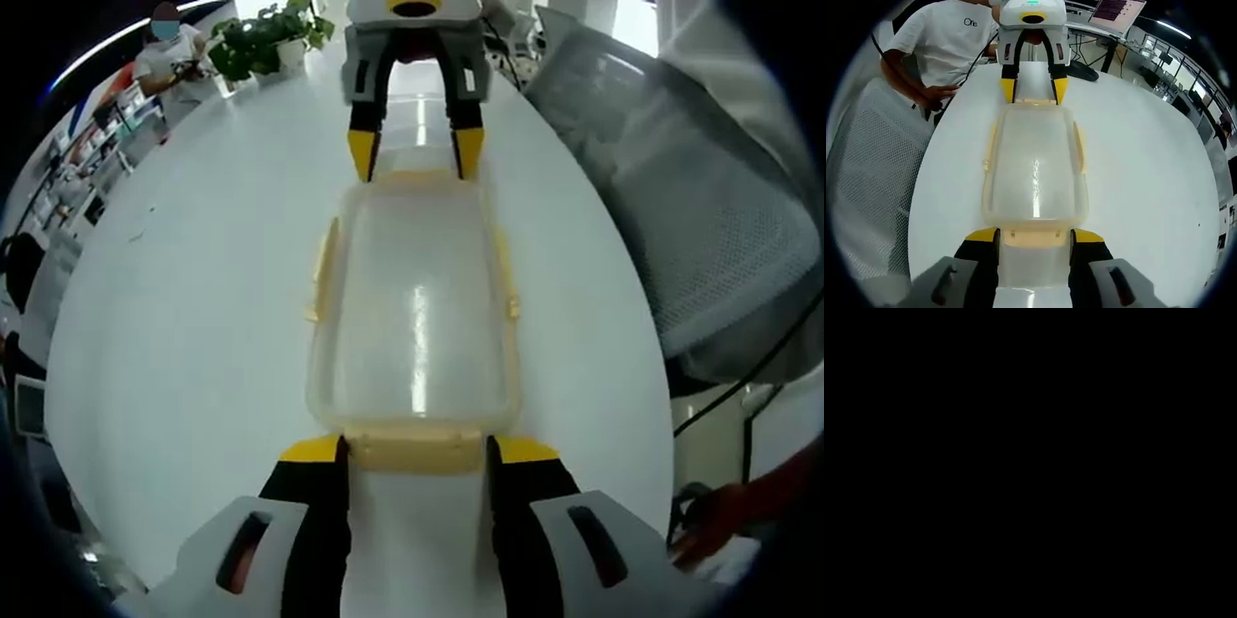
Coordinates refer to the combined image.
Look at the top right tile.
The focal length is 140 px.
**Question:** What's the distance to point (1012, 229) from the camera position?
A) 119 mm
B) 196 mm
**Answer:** A) 119 mm

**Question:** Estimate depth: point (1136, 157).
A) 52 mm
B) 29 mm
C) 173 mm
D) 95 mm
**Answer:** C) 173 mm

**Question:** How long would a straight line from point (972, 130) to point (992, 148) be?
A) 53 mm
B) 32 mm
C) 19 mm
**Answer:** A) 53 mm

